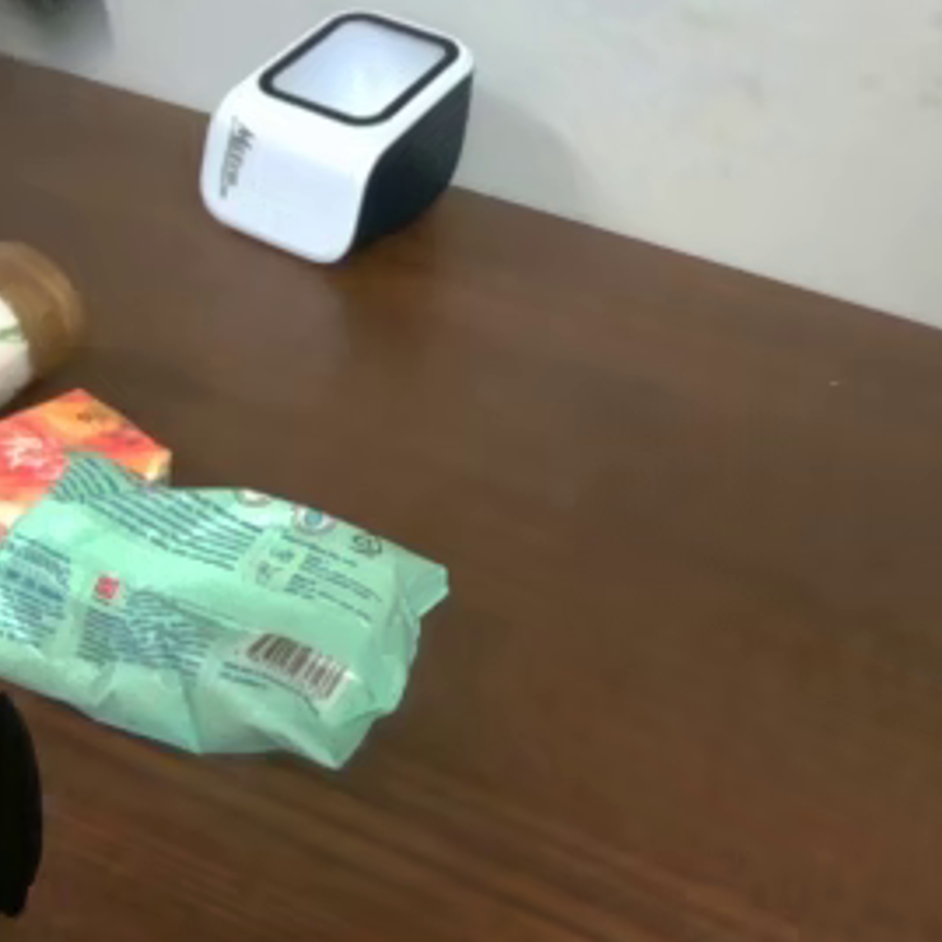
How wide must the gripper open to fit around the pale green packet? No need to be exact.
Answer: About 0.06 meters
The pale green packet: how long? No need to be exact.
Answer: About 0.11 meters
